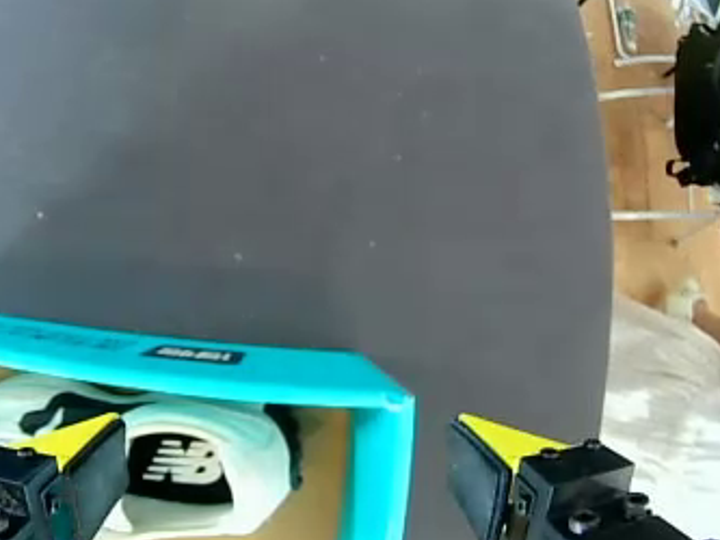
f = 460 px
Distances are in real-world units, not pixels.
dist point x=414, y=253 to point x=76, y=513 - 12 inches
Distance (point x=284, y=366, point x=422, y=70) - 10 inches
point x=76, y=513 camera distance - 3 inches
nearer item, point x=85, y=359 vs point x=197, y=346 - point x=85, y=359
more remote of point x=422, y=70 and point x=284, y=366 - point x=422, y=70
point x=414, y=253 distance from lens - 14 inches
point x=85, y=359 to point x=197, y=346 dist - 4 inches
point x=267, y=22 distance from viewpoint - 13 inches
